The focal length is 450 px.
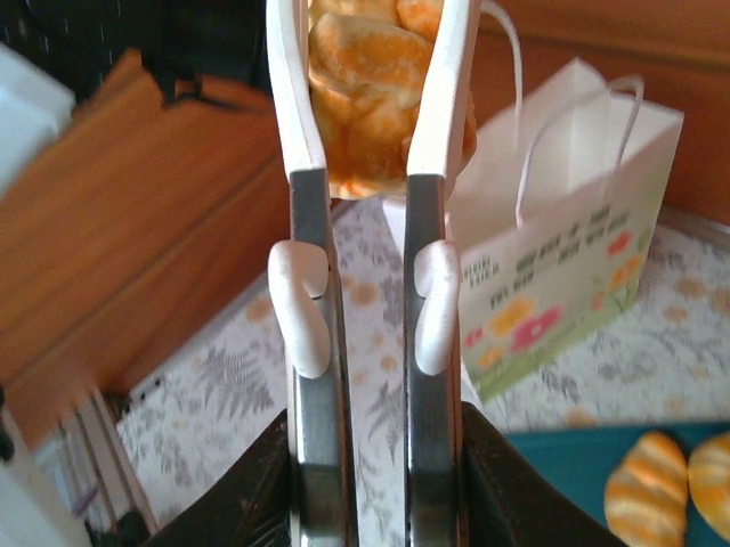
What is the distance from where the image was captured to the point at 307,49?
0.336 ft

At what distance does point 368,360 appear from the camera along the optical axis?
22.78 inches

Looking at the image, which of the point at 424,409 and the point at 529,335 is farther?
the point at 529,335

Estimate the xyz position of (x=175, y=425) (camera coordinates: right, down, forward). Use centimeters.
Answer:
(-27.1, 20.9, 62.3)

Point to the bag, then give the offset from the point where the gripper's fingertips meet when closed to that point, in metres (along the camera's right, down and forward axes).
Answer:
[570,228], offset (0.154, -0.070, 0.241)

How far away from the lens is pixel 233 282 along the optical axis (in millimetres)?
757

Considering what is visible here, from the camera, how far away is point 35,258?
53.9cm

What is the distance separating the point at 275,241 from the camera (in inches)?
30.32

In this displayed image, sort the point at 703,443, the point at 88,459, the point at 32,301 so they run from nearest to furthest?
the point at 703,443, the point at 32,301, the point at 88,459

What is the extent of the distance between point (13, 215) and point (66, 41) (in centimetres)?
40.9

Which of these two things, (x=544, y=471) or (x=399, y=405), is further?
(x=399, y=405)

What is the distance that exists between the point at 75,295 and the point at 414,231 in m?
0.650

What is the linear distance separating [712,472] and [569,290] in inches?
7.12

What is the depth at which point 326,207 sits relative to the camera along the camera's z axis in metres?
0.089

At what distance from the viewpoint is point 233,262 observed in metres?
0.736

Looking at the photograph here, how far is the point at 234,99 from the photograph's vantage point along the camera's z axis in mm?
598

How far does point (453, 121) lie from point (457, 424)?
6.1cm

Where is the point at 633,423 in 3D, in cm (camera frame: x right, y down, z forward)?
(26.6, 14.5, 43.8)
